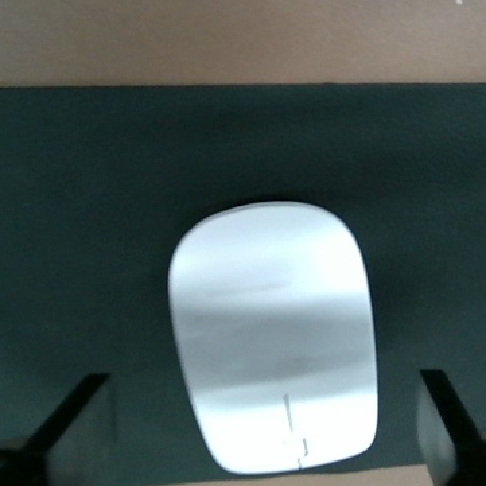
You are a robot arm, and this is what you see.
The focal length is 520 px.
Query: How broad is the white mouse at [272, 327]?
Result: about 0.058 m
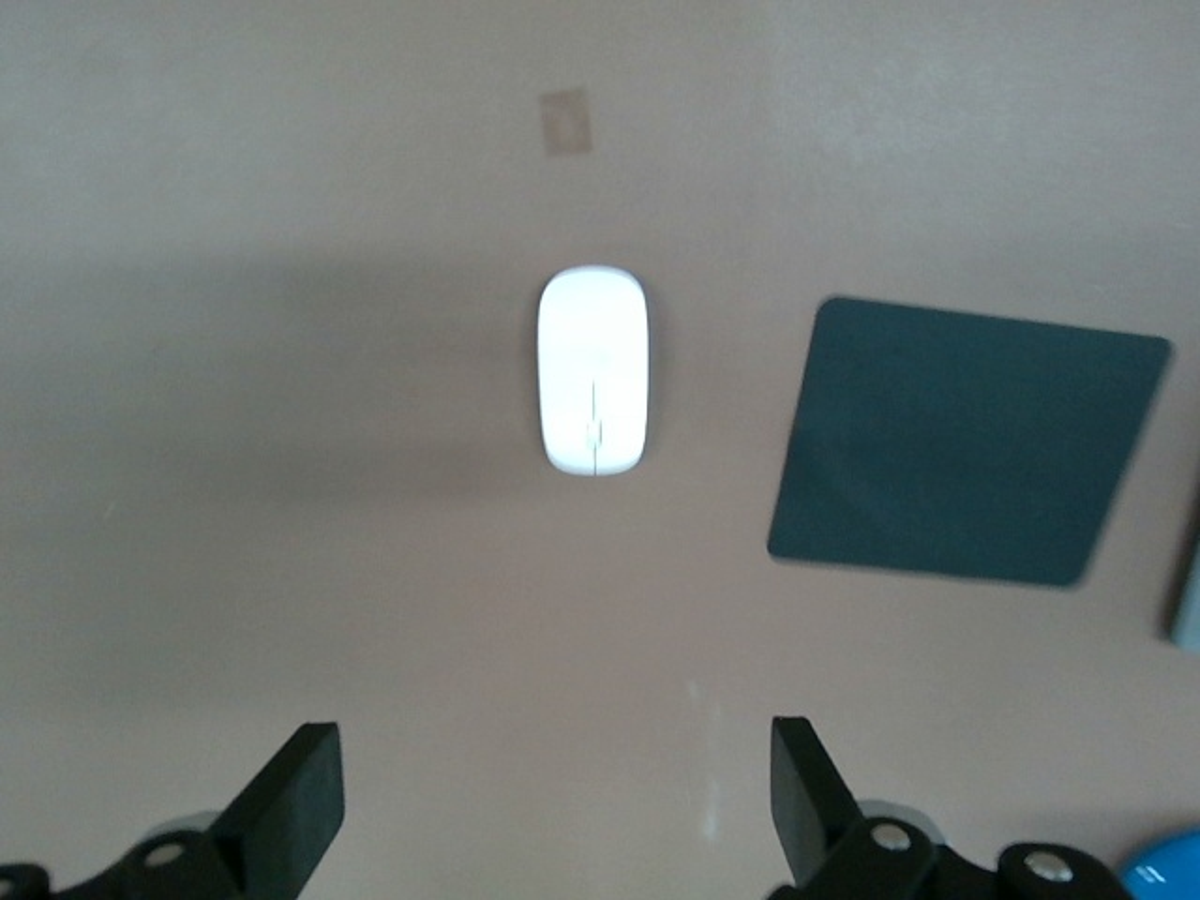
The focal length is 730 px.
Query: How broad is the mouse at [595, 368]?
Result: about 0.061 m
